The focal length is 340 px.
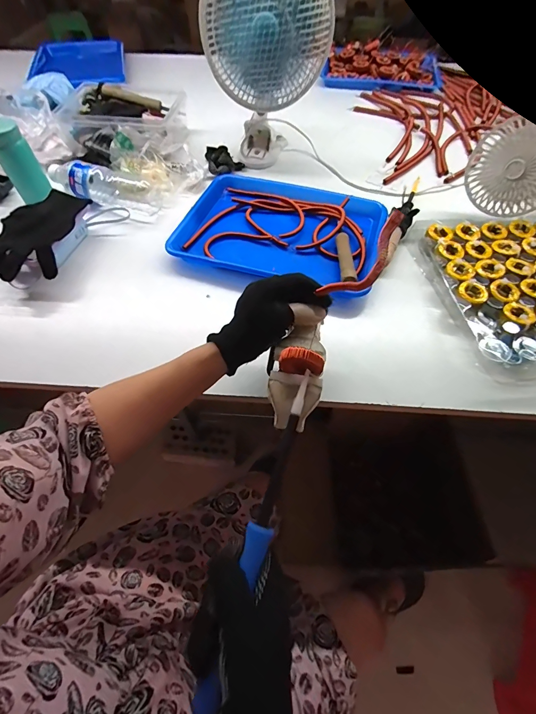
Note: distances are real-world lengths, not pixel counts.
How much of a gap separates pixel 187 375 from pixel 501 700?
116.6 centimetres

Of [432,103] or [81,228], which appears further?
[432,103]

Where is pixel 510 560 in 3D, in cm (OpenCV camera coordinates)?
(70.8, 59.3, 99.3)

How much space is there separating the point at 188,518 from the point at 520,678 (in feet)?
3.064

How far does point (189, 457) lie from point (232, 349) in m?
0.807

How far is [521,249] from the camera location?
53.0cm

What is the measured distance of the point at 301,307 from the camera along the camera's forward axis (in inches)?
14.25

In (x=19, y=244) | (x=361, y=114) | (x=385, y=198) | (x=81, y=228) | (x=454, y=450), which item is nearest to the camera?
(x=19, y=244)

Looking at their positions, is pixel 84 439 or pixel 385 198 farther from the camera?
pixel 385 198

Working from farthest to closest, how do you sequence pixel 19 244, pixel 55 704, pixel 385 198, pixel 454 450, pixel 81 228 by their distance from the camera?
pixel 454 450
pixel 385 198
pixel 81 228
pixel 19 244
pixel 55 704

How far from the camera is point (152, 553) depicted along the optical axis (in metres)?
0.500

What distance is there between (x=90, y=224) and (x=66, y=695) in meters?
0.619

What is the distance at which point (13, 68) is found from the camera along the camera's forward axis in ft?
3.820

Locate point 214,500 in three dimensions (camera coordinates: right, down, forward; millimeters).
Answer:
(-95, 254, 601)

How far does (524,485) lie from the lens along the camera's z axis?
1.132 meters

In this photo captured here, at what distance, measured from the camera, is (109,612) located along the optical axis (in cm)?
38.2

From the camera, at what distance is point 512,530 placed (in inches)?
41.86

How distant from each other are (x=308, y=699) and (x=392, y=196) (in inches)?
32.24

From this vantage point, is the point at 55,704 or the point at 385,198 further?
the point at 385,198

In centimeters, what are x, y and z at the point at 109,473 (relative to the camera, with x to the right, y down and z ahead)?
(-15.1, 11.1, 32.4)

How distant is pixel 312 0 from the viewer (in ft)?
1.744

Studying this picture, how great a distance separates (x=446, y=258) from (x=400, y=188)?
262 mm

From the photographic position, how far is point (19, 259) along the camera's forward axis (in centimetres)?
49.5
